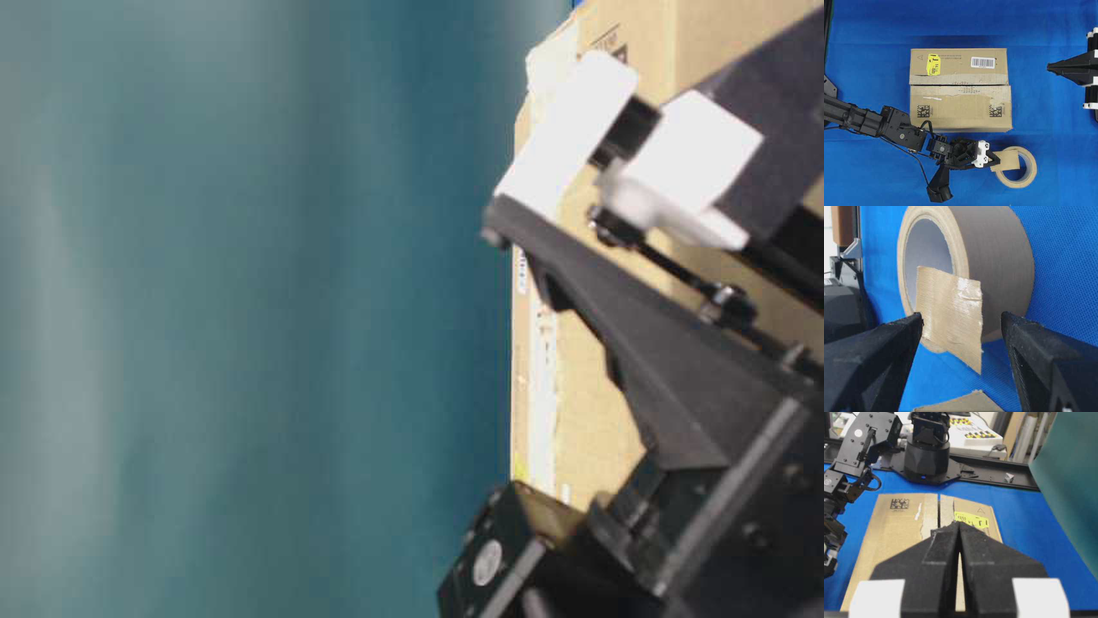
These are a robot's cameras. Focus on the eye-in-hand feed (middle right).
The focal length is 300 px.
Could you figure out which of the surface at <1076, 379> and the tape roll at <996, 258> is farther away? the tape roll at <996, 258>
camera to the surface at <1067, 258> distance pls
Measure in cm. around 15.1 centimeters
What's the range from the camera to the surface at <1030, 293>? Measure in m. around 0.172 meters
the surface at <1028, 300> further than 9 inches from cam no
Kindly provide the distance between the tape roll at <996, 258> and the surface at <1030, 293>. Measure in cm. around 3.2 centimeters
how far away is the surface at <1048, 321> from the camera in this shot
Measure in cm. around 16.4 centimeters
